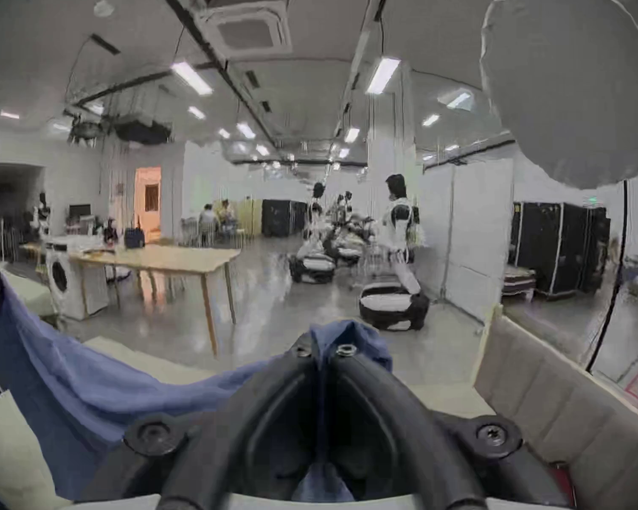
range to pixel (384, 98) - 5.0 m
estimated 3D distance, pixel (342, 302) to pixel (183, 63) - 4.3 m
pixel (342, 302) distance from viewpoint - 3.1 m
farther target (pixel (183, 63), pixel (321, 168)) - pixel (321, 168)
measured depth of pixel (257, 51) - 2.3 m
